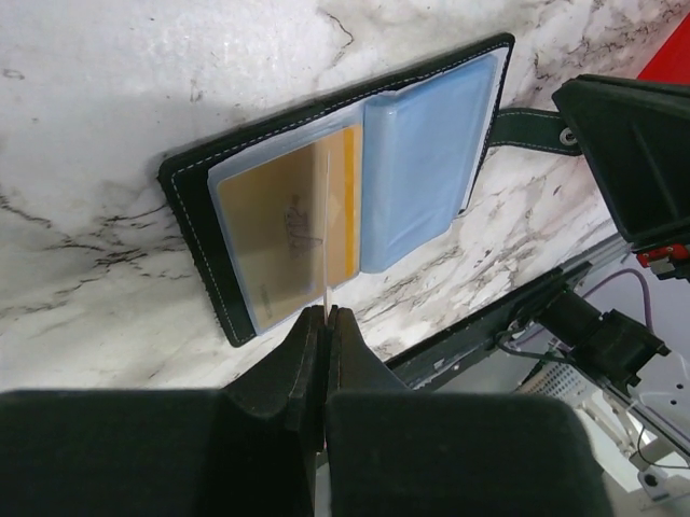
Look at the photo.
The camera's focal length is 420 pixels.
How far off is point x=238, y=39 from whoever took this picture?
about 11.5 cm
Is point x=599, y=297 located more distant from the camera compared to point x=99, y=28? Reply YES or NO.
YES
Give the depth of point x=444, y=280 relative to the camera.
about 32.3 cm
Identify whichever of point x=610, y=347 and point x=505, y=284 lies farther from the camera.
point x=610, y=347
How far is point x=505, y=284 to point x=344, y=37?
about 34.9 cm
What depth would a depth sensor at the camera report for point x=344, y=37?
about 13.5 cm
